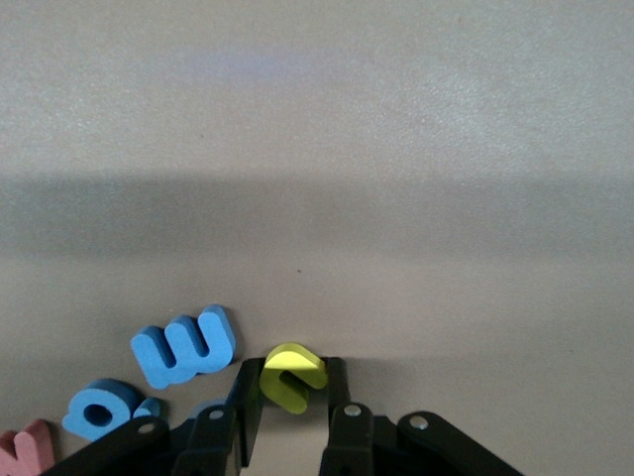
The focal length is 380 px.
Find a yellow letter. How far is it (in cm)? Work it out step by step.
Position in the image: (291, 375)
Opposite edges: (275, 403), (309, 351)
Span in the image = sqrt((309 - 275)**2 + (403 - 351)**2) = 62 px
Real span ~ 2.5 cm
Distance from the camera = focal length * real span / span in the image = 380 * 2.5 / 62 = 15.3 cm
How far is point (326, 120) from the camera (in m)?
0.138
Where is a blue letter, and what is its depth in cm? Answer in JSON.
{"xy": [183, 346], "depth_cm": 14.6}
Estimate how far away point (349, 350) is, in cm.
15.6
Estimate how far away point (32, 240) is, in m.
0.144
